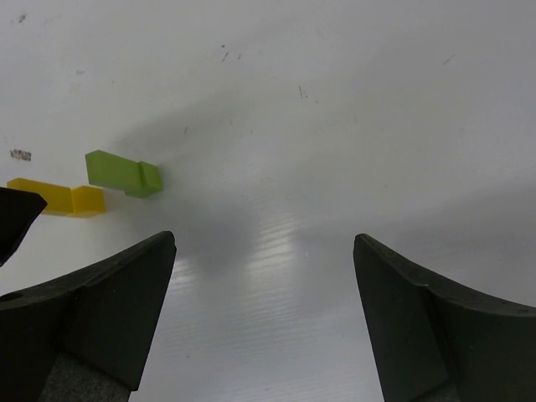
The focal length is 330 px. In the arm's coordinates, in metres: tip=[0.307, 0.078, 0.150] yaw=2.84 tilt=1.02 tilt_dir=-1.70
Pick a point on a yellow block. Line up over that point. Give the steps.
Yellow block: at (88, 198)
Where the gripper would land: (313, 241)
Error right in the picture ≈ -0.213 m
Error up in the picture ≈ 0.038 m
Picture right, in the arm's axes = (cos(yaw), sin(yaw)) = (cos(2.84), sin(2.84)) = (-0.955, 0.297)
Picture up, in the arm's axes = (-sin(yaw), cos(yaw)) = (-0.297, -0.955)
Move = error right × picture right + error up × picture up = -0.213 × (-0.955, 0.297) + 0.038 × (-0.297, -0.955) = (0.192, -0.100) m
Target = tip + move = (0.307, 0.078) + (0.192, -0.100) = (0.499, -0.022) m
Distance to move = √(0.192² + (-0.100)²) = 0.216 m
Lined up before the move (within 0.02 m)? 0.216 ≥ 0.02, so no
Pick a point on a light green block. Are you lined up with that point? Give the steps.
Light green block: at (152, 180)
Where the gripper would land: (313, 241)
Error right in the picture ≈ -0.146 m
Error up in the picture ≈ 0.055 m
Picture right, in the arm's axes = (cos(yaw), sin(yaw)) = (cos(2.84), sin(2.84)) = (-0.955, 0.297)
Picture up, in the arm's axes = (-sin(yaw), cos(yaw)) = (-0.297, -0.955)
Move = error right × picture right + error up × picture up = -0.146 × (-0.955, 0.297) + 0.055 × (-0.297, -0.955) = (0.123, -0.096) m
Target = tip + move = (0.307, 0.078) + (0.123, -0.096) = (0.430, -0.018) m
Distance to move = √(0.123² + (-0.096)²) = 0.156 m
Lined up (within 0.02 m)? 0.156 ≥ 0.02, so no
